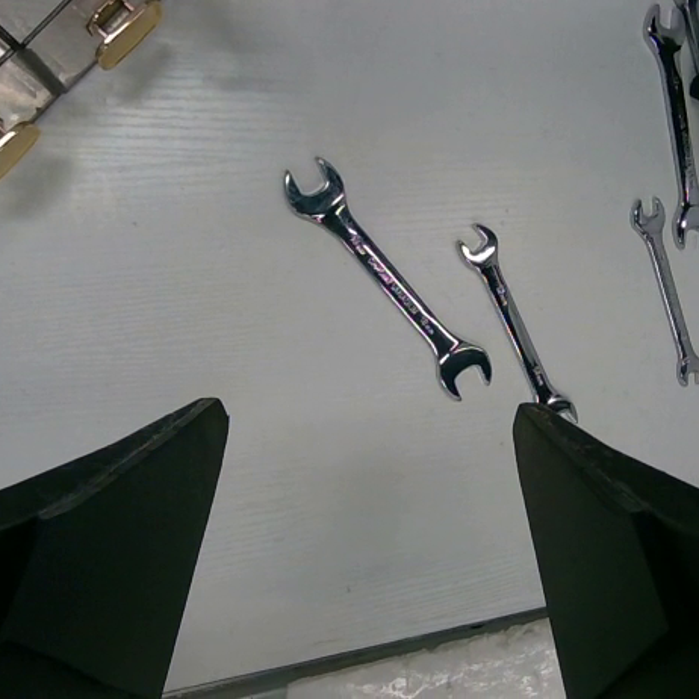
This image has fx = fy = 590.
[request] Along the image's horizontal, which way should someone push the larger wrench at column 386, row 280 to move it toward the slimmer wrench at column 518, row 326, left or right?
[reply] right
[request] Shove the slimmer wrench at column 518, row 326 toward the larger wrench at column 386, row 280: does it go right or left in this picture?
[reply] left
